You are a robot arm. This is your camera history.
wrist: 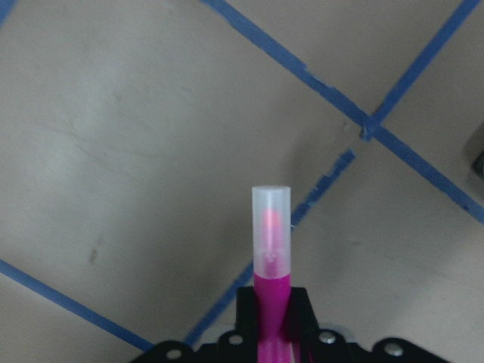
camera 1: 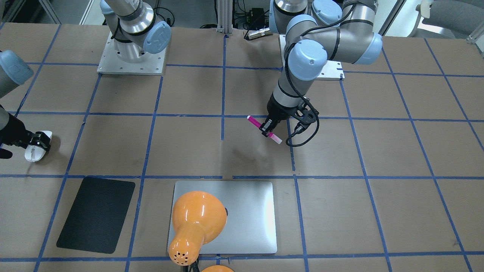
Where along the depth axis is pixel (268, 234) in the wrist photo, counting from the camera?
I'd estimate 13.8 cm.
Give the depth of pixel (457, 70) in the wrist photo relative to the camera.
About 23.2 cm.
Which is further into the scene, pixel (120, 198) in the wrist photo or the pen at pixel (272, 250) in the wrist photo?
That would be pixel (120, 198) in the wrist photo.
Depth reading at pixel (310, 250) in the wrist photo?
Looks like 26.0 cm.
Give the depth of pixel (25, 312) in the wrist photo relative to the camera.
Its depth is about 26.1 cm.
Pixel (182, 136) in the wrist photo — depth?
Close to 23.4 cm.
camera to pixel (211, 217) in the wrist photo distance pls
Maybe 25.0 cm.
